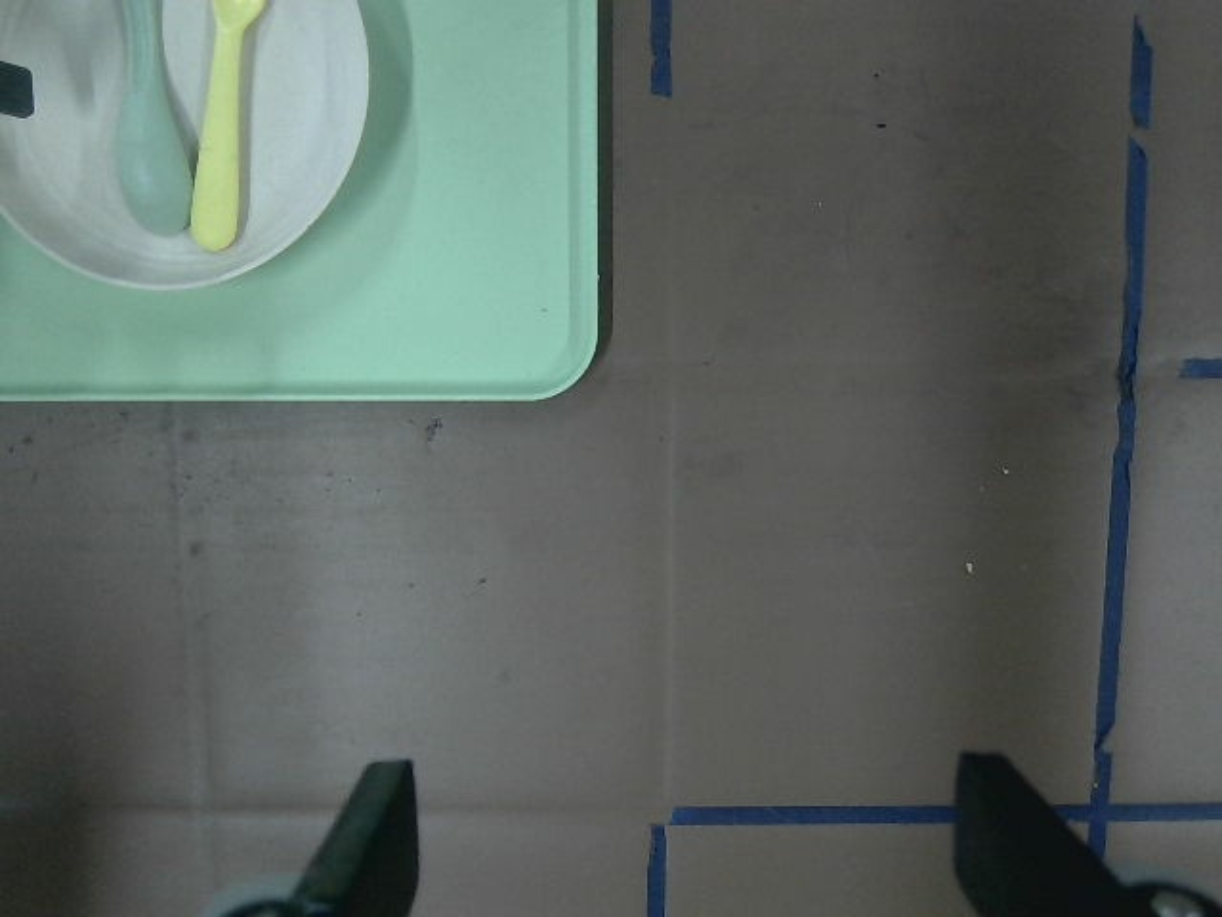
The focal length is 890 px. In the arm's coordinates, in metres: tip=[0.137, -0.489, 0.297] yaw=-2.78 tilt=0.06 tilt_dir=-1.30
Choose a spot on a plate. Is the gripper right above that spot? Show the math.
Plate: at (308, 52)
Where the gripper would land: (641, 550)
Offset right in the picture ≈ -0.153 m
Offset up in the picture ≈ 0.245 m
Picture right, in the arm's axes = (cos(yaw), sin(yaw)) = (cos(-2.78), sin(-2.78)) = (-0.935, -0.354)
Picture up, in the arm's axes = (-sin(yaw), cos(yaw)) = (0.354, -0.935)
Move = offset right × picture right + offset up × picture up = -0.153 × (-0.935, -0.354) + 0.245 × (0.354, -0.935) = (0.230, -0.175) m
Target = tip + move = (0.137, -0.489) + (0.230, -0.175) = (0.367, -0.664) m
Length of the move = √(0.230² + (-0.175)²) = 0.289 m
Lined up (within 0.02 m)? 0.289 ≥ 0.02, so no
